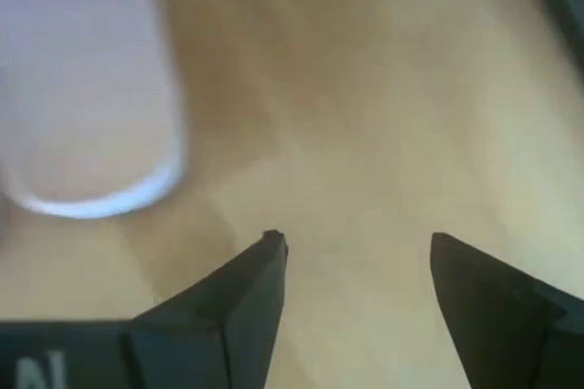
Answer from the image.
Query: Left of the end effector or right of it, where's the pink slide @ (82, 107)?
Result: left
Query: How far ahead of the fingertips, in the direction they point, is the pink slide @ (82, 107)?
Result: 3.4 inches
